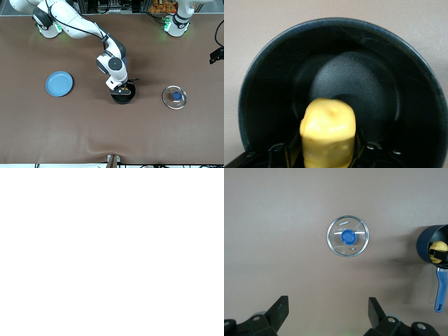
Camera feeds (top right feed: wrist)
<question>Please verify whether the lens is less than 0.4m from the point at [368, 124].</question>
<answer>Yes.</answer>
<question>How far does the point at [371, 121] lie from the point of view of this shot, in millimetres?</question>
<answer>185mm.</answer>
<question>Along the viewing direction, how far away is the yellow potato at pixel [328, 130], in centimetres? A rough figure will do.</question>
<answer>13cm.</answer>
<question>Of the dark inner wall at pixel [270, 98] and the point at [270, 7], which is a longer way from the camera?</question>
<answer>The point at [270, 7].</answer>
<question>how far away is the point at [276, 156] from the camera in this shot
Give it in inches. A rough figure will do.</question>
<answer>4in.</answer>
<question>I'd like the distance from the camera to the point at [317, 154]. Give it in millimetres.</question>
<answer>131mm.</answer>
